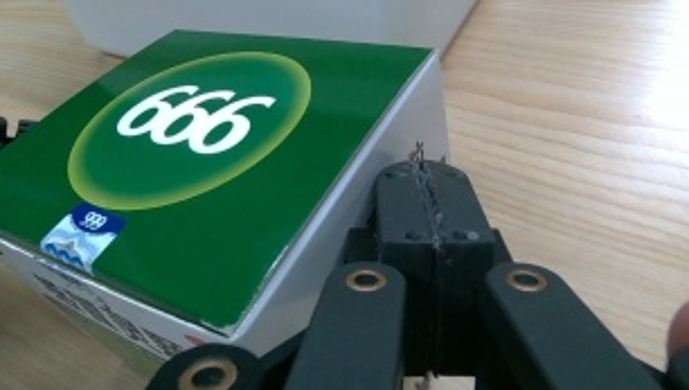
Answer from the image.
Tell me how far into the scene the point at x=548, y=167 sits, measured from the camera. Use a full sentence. The depth of the point at x=548, y=167 is 18.4 centimetres.
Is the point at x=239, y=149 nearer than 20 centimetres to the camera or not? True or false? True.
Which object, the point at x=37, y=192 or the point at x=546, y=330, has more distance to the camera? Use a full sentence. Depth comparison of the point at x=37, y=192 and the point at x=546, y=330: the farther is the point at x=37, y=192.
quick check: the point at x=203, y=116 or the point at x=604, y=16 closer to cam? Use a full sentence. Of the two, the point at x=203, y=116 and the point at x=604, y=16, the one nearest the camera is the point at x=203, y=116.
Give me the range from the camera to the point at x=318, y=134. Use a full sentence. The scene depth at the point at x=318, y=134 is 9.1 centimetres.
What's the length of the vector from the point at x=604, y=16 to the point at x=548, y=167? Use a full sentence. The straight-line distance between the point at x=604, y=16 and the point at x=548, y=167 is 12.1 centimetres.
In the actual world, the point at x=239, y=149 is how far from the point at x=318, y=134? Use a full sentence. distance from the point at x=239, y=149 to the point at x=318, y=134 is roughly 1.5 centimetres
